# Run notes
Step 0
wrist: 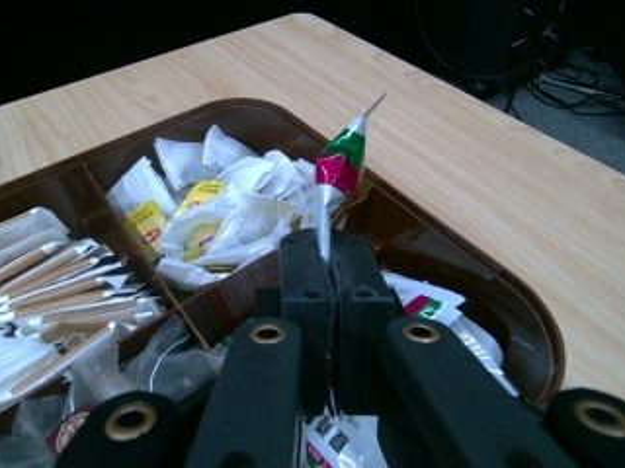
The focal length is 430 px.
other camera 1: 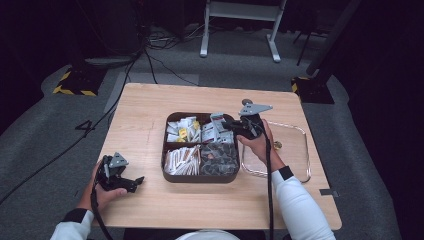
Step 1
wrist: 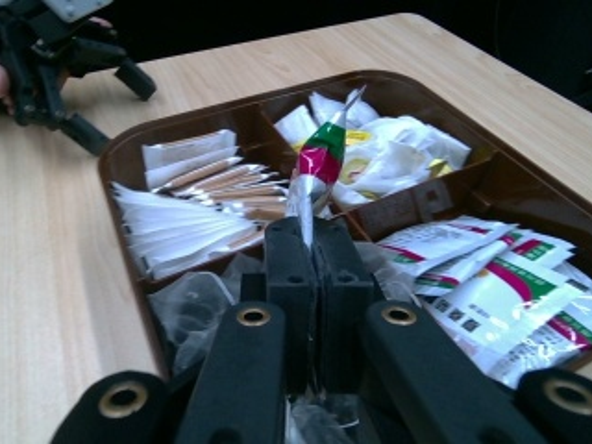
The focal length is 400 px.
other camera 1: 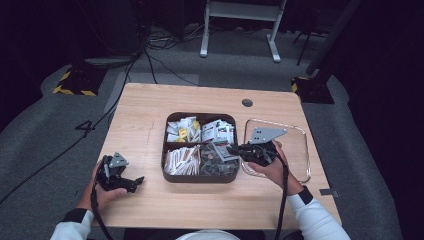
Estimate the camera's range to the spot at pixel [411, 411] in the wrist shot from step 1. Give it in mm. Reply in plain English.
Approximately 55 millimetres.

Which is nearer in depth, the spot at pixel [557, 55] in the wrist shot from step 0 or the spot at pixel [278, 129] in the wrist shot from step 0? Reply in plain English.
Going with the spot at pixel [278, 129] in the wrist shot from step 0.

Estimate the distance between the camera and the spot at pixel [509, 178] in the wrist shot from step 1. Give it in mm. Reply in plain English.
About 282 millimetres.

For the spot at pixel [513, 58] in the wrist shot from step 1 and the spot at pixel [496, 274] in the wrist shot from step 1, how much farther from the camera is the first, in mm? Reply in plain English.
About 1205 millimetres.

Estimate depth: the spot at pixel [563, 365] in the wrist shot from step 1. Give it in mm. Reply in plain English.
Close to 197 millimetres.

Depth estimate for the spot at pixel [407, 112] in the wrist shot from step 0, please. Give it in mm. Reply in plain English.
398 millimetres.

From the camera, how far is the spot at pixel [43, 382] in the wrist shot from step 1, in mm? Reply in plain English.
Approximately 215 millimetres.

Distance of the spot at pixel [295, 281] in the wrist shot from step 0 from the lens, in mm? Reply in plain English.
Somewhere near 85 millimetres.

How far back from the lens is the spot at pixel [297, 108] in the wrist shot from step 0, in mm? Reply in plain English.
The depth is 397 millimetres.

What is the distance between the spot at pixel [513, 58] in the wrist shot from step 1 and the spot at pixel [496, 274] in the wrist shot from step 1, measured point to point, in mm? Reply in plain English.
Approximately 1489 millimetres.

